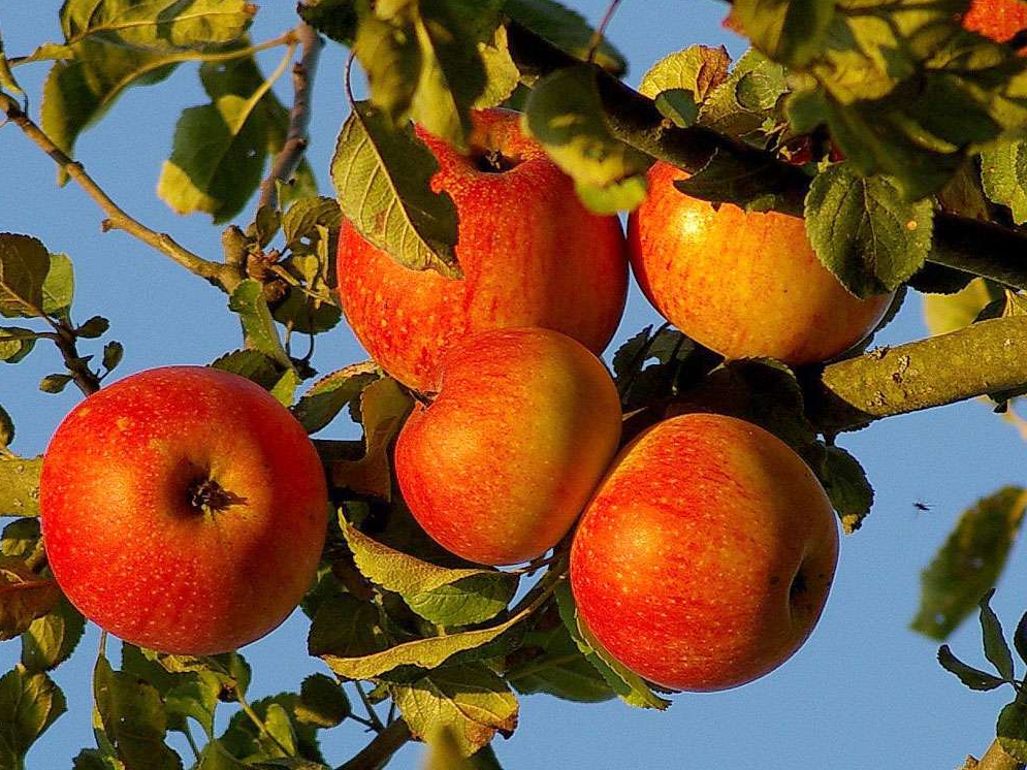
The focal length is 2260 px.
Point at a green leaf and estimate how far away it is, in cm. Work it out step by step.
Pixel: (152, 18)
Edge pixels: (60, 14), (251, 18)
Size in the image = sqrt((251 - 60)^2 + (18 - 14)^2) = 191 px
True size: about 5.3 cm
Depth = focal length * true size / size in the image = 2260 * 5.3 / 191 = 62.7 cm
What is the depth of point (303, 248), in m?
0.674
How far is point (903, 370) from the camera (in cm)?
56.1
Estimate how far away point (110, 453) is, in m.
0.587
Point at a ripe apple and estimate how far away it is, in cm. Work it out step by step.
Pixel: (493, 255)
Edge pixels: (352, 324), (614, 218)
Size in the image = sqrt((614 - 352)^2 + (324 - 218)^2) = 283 px
True size: about 7.5 cm
Depth = focal length * true size / size in the image = 2260 * 7.5 / 283 = 59.9 cm
